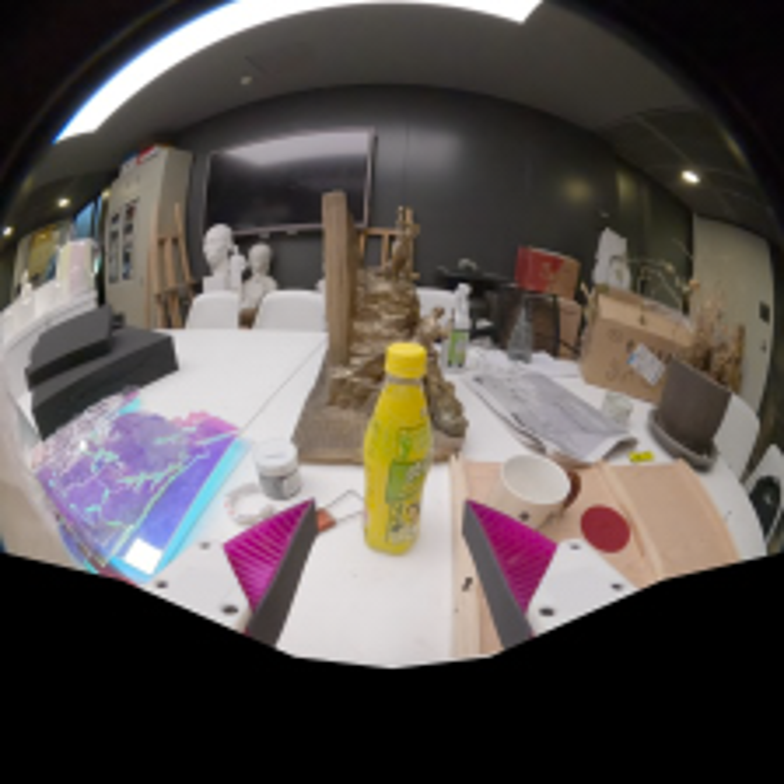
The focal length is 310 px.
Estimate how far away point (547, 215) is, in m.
2.016
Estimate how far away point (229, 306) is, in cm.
151.4
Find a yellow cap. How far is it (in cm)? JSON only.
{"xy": [407, 362], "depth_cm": 22.2}
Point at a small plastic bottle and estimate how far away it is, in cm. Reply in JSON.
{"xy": [397, 435], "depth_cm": 24.0}
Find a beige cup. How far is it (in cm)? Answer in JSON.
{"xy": [530, 488], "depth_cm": 33.4}
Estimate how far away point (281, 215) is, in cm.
201.4
